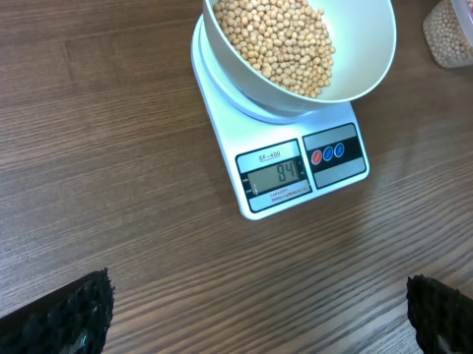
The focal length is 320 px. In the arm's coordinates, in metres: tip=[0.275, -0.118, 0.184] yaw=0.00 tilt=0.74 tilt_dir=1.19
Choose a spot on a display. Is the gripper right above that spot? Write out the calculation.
Display: at (279, 175)
Going straight down, the gripper lands at: (192, 261)
Offset right in the image ≈ 0.074 m
Offset up in the image ≈ 0.079 m
Image right, in the arm's axes = (cos(yaw), sin(yaw)) = (cos(0.00), sin(0.00)) = (1.000, 0.000)
Image up, in the arm's axes = (-sin(yaw), cos(yaw)) = (0.000, 1.000)
Move = offset right * image right + offset up * image up = 0.074 * (1.000, 0.000) + 0.079 * (0.000, 1.000) = (0.074, 0.079) m
New position = tip + move = (0.275, -0.118) + (0.074, 0.079) = (0.349, -0.039) m
Length of the move = sqrt(0.074^2 + 0.079^2) = 0.108 m
Lined up (within 0.02 m)? 0.108 >= 0.02, so no
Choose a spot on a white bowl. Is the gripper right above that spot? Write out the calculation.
White bowl: at (360, 21)
Going straight down, the gripper lands at: (192, 261)
Offset right in the image ≈ 0.133 m
Offset up in the image ≈ 0.223 m
Image right, in the arm's axes = (cos(yaw), sin(yaw)) = (cos(0.00), sin(0.00)) = (1.000, 0.000)
Image up, in the arm's axes = (-sin(yaw), cos(yaw)) = (0.000, 1.000)
Move = offset right * image right + offset up * image up = 0.133 * (1.000, 0.000) + 0.223 * (0.000, 1.000) = (0.133, 0.223) m
New position = tip + move = (0.275, -0.118) + (0.133, 0.223) = (0.408, 0.105) m
Length of the move = sqrt(0.133^2 + 0.223^2) = 0.260 m
Lined up (within 0.02 m)? 0.260 >= 0.02, so no
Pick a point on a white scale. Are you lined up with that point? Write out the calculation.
White scale: at (297, 160)
Going straight down, the gripper lands at: (192, 261)
Offset right in the image ≈ 0.092 m
Offset up in the image ≈ 0.095 m
Image right, in the arm's axes = (cos(yaw), sin(yaw)) = (cos(0.00), sin(0.00)) = (1.000, 0.000)
Image up, in the arm's axes = (-sin(yaw), cos(yaw)) = (0.000, 1.000)
Move = offset right * image right + offset up * image up = 0.092 * (1.000, 0.000) + 0.095 * (0.000, 1.000) = (0.092, 0.095) m
New position = tip + move = (0.275, -0.118) + (0.092, 0.095) = (0.367, -0.023) m
Length of the move = sqrt(0.092^2 + 0.095^2) = 0.132 m
Lined up (within 0.02 m)? 0.132 >= 0.02, so no
